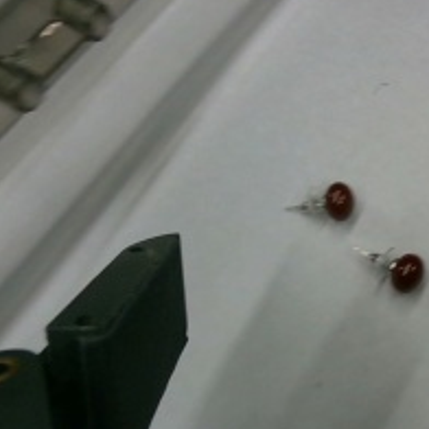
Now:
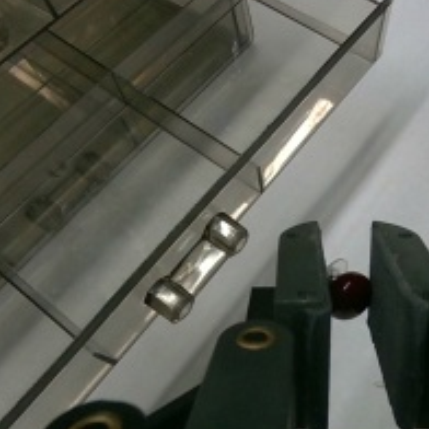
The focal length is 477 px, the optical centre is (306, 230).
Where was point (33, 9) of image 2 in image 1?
out of view
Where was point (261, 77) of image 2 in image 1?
out of view
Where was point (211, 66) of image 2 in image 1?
out of view
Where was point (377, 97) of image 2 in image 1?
out of view
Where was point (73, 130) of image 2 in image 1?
out of view
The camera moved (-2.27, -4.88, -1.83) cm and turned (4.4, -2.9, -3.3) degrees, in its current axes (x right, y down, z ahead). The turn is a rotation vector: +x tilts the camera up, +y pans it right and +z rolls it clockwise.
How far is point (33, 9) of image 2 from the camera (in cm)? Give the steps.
Same point in image 1: out of view, so can't triangulate
Depth ≈ 14.4 cm
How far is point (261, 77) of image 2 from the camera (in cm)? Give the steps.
Same point in image 1: out of view, so can't triangulate
Depth ≈ 23.3 cm
